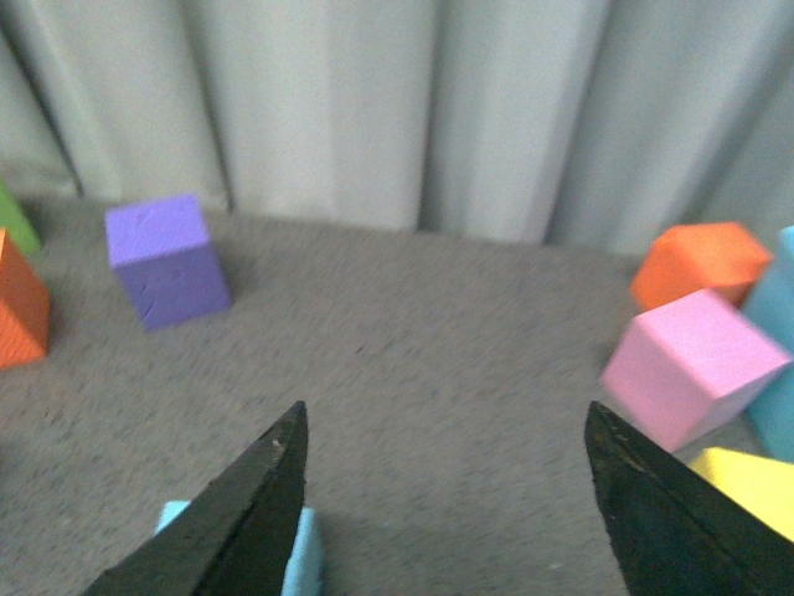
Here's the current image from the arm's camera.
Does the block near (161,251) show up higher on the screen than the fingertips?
Yes.

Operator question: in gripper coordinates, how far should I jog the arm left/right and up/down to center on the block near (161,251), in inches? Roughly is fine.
The gripper should go 6 in to the left and 2 in down.

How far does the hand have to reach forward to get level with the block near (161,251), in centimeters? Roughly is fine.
20 cm ahead.

